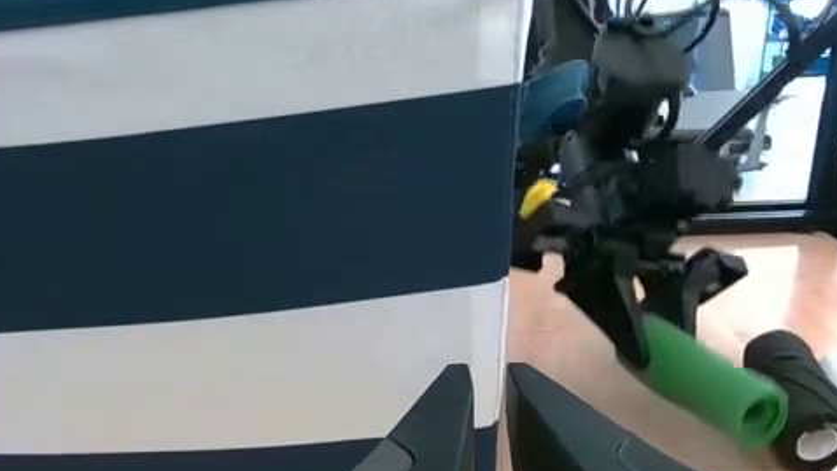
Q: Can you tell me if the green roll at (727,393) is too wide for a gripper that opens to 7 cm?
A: no
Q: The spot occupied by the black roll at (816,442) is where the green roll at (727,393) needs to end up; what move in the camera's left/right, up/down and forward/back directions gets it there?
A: right by 5.0 cm, down by 2.7 cm, forward by 0.1 cm
